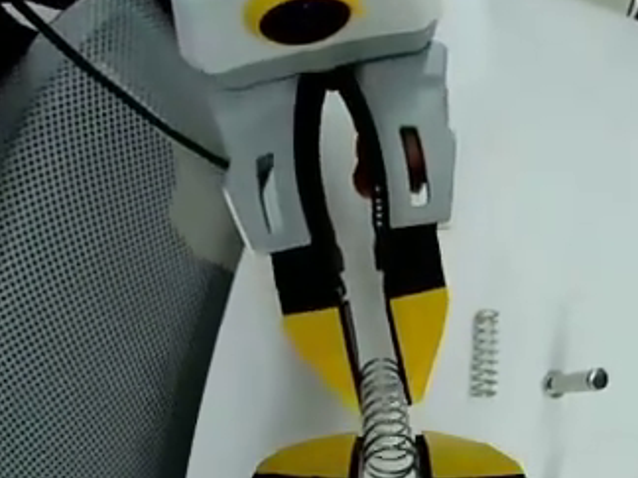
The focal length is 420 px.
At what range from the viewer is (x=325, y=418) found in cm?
22.9

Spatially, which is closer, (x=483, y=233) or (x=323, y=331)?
(x=323, y=331)

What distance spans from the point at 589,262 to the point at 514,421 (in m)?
0.12

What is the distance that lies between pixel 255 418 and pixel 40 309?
0.459ft

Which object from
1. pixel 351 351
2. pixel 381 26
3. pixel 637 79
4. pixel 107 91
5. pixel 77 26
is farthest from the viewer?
pixel 637 79

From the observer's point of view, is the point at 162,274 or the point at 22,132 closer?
the point at 22,132

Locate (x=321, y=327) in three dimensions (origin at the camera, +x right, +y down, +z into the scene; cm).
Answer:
(0.1, 3.1, 14.6)

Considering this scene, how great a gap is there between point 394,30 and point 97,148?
0.17 meters

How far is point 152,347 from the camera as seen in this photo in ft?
0.83

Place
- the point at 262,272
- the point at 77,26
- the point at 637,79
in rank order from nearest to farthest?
the point at 77,26 < the point at 262,272 < the point at 637,79

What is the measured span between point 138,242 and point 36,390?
0.11 meters

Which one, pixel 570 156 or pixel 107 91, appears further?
pixel 570 156

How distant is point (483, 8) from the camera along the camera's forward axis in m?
0.35

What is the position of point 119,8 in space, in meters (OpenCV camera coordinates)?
(-0.113, -0.126, 0.185)

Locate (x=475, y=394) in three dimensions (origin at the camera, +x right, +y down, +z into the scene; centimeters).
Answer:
(9.0, 9.2, 22.1)

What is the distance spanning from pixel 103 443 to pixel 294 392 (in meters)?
0.13

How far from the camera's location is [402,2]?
3.51 inches

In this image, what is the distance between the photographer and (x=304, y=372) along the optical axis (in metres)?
0.24

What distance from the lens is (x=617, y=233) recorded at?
9.78 inches

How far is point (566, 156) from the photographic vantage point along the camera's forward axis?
0.28m

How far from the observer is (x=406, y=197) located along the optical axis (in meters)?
0.14

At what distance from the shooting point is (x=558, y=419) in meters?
0.21

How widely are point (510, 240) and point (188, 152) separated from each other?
0.22 meters
